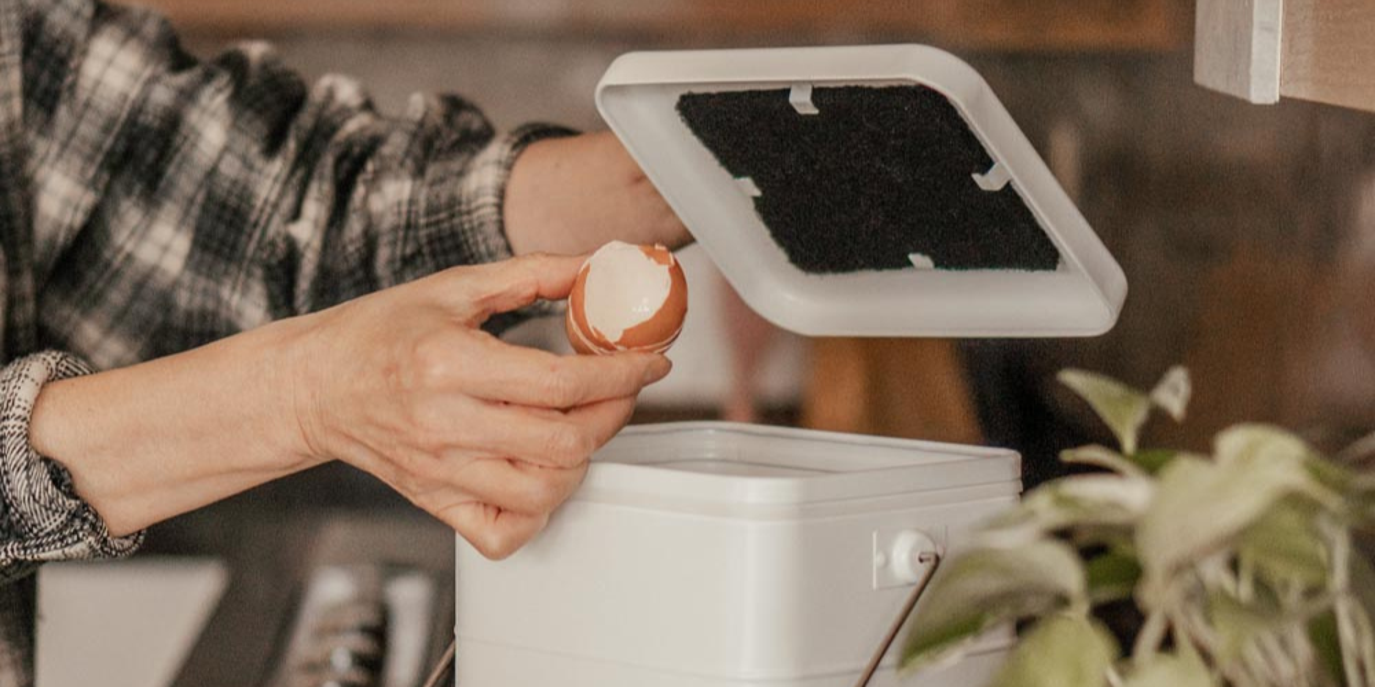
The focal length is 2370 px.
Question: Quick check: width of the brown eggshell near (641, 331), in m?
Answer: Maybe 0.043 m.

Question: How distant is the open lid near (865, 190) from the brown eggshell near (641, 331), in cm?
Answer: Straight line: 12.0 cm.

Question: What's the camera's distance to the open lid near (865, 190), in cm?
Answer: 88.8 cm or so.

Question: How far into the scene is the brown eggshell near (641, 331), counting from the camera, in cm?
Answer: 81.9 cm.

